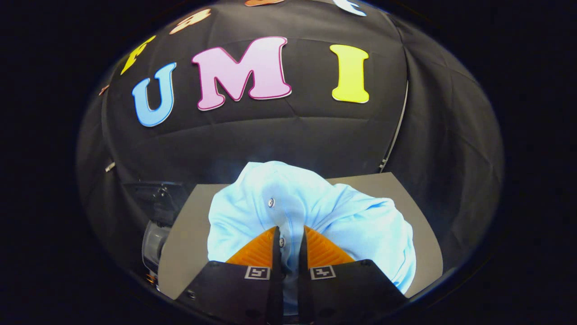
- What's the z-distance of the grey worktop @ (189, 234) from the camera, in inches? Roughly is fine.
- 6 in.
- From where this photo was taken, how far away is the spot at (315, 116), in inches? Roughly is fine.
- 20 in.
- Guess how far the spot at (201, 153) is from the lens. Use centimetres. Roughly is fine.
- 55 cm.
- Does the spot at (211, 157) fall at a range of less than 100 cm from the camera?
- Yes.
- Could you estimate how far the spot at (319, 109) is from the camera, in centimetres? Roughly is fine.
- 50 cm.
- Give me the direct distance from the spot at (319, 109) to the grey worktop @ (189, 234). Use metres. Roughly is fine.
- 0.56 m.
